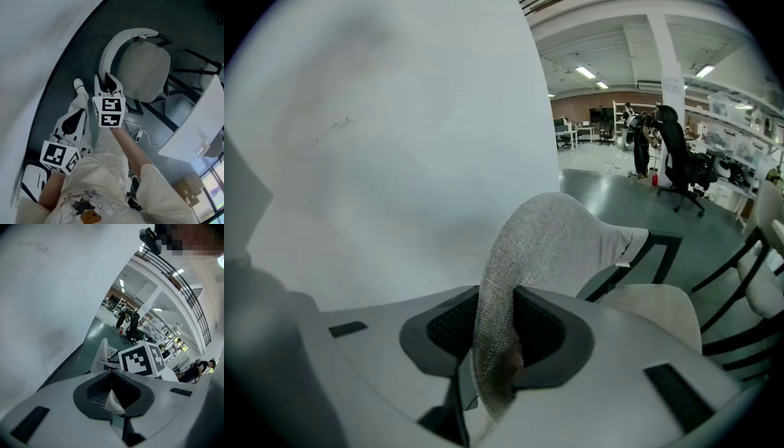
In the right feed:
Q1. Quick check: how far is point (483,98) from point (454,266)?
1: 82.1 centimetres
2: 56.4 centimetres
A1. 2

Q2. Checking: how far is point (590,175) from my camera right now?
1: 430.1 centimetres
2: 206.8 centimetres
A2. 2

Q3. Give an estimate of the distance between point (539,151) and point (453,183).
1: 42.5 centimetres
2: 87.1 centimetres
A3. 1

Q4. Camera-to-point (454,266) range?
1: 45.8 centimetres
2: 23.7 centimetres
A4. 1

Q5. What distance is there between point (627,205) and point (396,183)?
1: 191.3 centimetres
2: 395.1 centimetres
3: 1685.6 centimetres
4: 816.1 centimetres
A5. 1

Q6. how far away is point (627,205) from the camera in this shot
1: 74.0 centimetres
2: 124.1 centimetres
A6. 2

